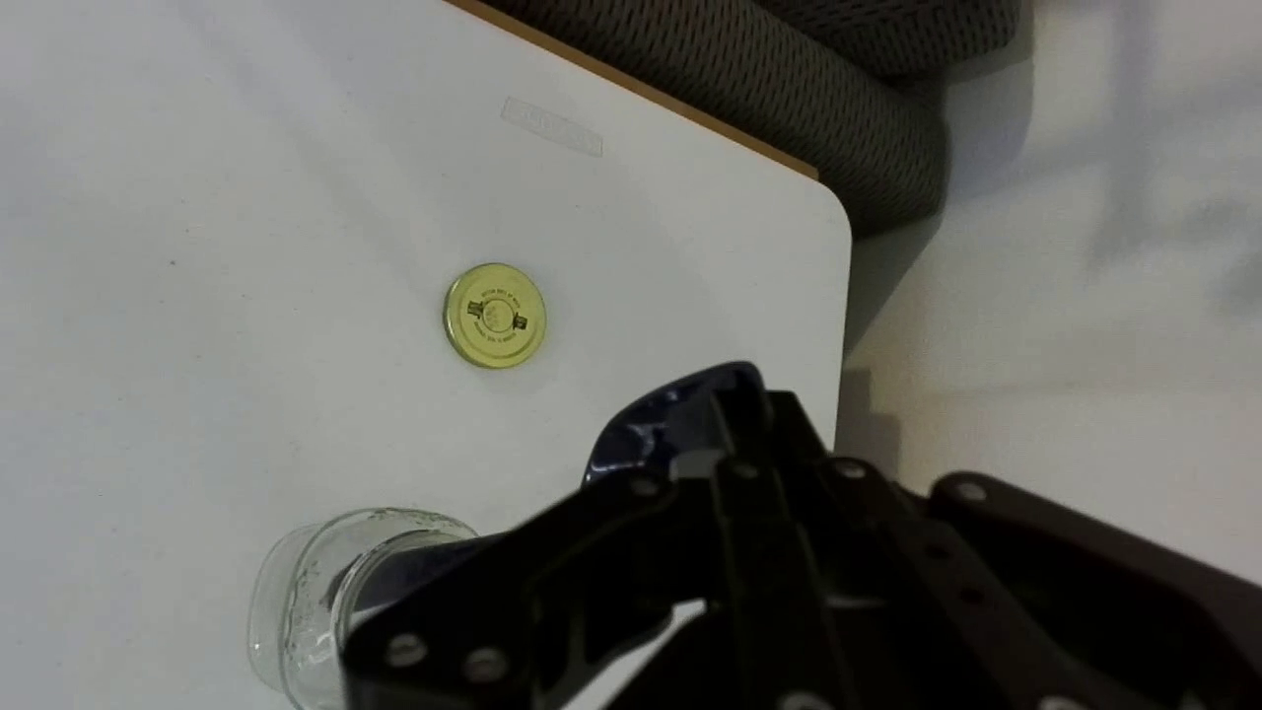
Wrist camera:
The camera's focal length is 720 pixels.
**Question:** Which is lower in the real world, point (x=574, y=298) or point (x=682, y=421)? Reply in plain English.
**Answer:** The one that's lower is point (x=574, y=298).

